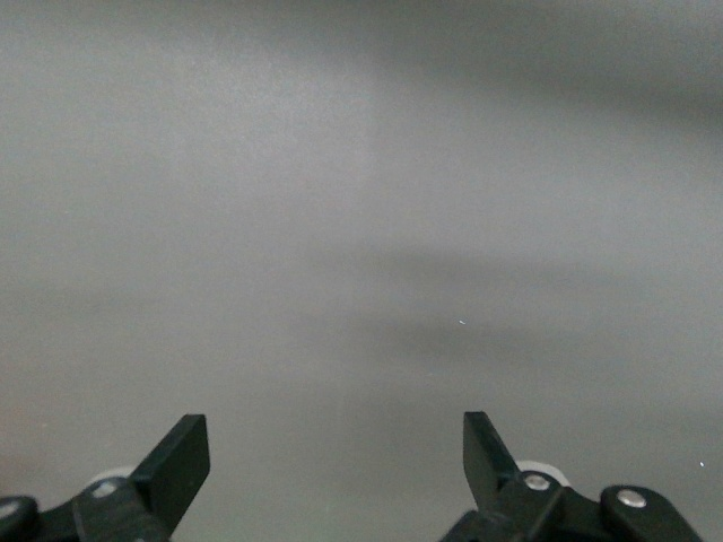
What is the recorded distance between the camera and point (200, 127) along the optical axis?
476 millimetres

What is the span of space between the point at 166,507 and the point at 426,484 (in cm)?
54.5

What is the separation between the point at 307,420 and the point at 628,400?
424 millimetres

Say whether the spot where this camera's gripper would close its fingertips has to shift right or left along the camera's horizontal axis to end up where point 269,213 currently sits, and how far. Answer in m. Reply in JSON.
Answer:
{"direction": "left", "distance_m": 0.099}

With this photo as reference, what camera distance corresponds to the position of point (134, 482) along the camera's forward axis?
0.11 meters

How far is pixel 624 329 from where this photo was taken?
21.59 inches

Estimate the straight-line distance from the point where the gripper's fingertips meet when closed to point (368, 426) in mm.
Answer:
431

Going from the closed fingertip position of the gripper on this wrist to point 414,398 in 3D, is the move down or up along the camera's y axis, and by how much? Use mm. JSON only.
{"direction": "down", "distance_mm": 96}

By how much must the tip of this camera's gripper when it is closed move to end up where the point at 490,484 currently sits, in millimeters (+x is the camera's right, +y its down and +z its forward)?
(44, -6, -47)

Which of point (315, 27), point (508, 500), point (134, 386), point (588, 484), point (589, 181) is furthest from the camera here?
point (588, 484)

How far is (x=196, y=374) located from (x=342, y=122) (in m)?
0.35

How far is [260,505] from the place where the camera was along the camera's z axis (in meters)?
0.60

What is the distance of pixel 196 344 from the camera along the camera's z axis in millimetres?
539

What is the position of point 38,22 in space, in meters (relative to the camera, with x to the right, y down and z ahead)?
(-0.335, -0.261, 0.448)

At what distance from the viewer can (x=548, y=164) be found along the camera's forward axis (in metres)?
0.50

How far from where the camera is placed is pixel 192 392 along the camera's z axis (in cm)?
55.6

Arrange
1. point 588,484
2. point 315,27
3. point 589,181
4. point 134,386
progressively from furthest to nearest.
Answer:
point 588,484, point 134,386, point 589,181, point 315,27

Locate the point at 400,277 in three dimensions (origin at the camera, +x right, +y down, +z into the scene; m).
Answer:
(0.042, 0.002, 0.525)

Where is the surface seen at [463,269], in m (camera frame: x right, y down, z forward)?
(0.118, -0.008, 0.524)

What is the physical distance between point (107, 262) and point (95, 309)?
0.06m

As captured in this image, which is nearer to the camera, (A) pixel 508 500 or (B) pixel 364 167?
(A) pixel 508 500

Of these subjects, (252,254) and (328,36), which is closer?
(328,36)

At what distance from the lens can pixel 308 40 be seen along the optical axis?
0.46 meters

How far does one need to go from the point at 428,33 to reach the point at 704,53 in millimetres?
300

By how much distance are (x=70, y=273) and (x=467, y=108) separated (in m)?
0.50

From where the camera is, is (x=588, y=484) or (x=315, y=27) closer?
(x=315, y=27)

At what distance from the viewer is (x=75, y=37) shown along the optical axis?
45.2 centimetres
